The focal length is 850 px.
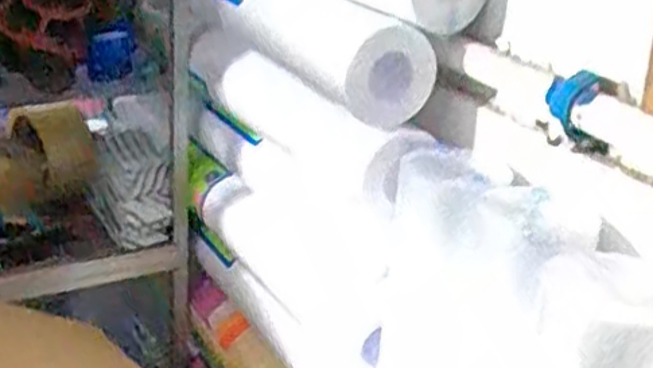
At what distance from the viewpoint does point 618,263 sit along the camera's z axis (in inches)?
14.59

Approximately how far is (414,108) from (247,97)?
0.600 ft

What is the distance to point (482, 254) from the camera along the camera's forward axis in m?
0.427

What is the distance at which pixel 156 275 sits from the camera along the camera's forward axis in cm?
76.8

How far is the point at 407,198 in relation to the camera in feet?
1.582

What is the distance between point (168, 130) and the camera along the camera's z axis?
72.6cm

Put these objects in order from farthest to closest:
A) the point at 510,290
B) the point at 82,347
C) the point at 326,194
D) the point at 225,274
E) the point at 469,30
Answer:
the point at 225,274 → the point at 82,347 → the point at 326,194 → the point at 469,30 → the point at 510,290

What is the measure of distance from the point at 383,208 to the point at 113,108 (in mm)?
451

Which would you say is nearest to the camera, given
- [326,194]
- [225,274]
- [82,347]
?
[326,194]

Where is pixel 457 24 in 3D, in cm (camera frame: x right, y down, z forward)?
(7.5, -9.1, 48.2)

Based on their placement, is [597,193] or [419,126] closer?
[597,193]

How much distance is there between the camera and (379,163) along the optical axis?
495mm

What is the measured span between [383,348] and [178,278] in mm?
297

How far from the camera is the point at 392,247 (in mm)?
510

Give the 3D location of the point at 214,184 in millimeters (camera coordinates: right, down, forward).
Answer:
(-97, 0, 733)

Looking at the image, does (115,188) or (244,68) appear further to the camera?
(115,188)

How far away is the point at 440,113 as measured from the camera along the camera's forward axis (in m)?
0.501

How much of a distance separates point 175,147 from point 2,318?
0.645 ft

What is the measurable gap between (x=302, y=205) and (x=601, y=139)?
0.825 feet

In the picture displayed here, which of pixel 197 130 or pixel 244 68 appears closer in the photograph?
pixel 244 68

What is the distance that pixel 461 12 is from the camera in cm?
48.0

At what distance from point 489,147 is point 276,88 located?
162 mm

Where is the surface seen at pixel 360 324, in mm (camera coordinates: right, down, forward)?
(22, 92, 558)
